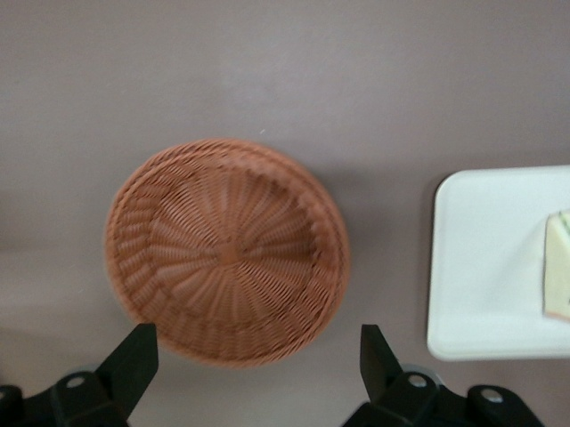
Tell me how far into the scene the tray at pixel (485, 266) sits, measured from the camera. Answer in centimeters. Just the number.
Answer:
45.6
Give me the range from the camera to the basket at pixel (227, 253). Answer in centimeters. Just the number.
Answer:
44.9
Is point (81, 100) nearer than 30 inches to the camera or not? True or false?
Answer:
True.
